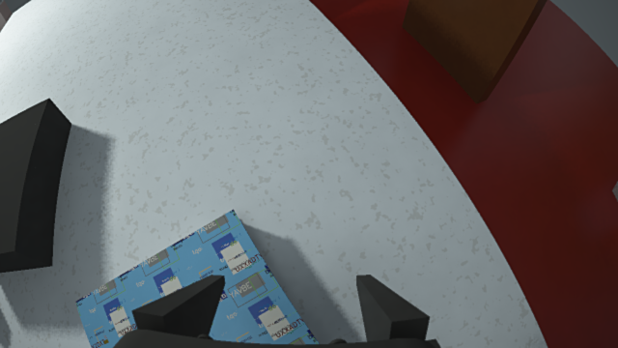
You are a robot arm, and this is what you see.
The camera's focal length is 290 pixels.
| the box seen at (30,185) depth estimate | 184 millimetres |
| the spot at pixel (27,293) camera depth | 176 millimetres |
| estimated depth of the spot at pixel (491,37) | 1135 millimetres |
| distance between the box seen at (30,185) and the spot at pixel (491,37) | 1652 millimetres |
